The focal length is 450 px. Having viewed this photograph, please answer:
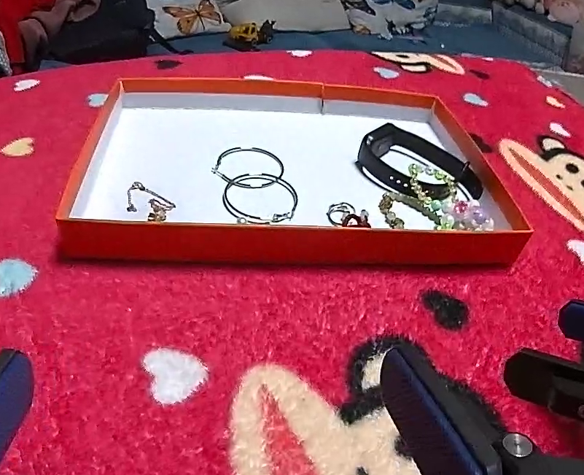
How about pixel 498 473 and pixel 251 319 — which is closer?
pixel 498 473

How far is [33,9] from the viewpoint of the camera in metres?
1.11

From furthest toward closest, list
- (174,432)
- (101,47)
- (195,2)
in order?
(195,2), (101,47), (174,432)

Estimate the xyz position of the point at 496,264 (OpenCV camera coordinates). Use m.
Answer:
(0.145, 0.019, 0.292)

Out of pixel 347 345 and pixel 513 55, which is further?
pixel 513 55

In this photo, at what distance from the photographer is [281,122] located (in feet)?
1.25

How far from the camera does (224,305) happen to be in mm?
237

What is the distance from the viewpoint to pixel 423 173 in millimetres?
323

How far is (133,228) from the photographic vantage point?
9.03 inches

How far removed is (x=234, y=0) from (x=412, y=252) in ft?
5.47

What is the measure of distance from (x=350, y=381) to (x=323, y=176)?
0.547 ft

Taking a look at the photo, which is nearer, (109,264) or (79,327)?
(79,327)

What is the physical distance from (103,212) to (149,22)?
4.101 ft

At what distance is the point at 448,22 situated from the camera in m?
2.01

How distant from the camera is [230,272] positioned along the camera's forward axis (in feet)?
0.83

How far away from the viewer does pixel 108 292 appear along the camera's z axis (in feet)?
0.76

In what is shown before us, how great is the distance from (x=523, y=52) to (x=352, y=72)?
1.76 meters

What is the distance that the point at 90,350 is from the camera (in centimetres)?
20.3

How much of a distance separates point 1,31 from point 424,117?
1251 millimetres

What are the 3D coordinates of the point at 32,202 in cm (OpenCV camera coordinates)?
(-18.2, -2.4, 27.9)

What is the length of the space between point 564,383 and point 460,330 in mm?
115

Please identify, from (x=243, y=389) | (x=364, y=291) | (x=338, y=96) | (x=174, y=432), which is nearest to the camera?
(x=174, y=432)

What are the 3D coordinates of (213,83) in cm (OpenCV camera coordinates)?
(-6.6, -13.4, 37.2)
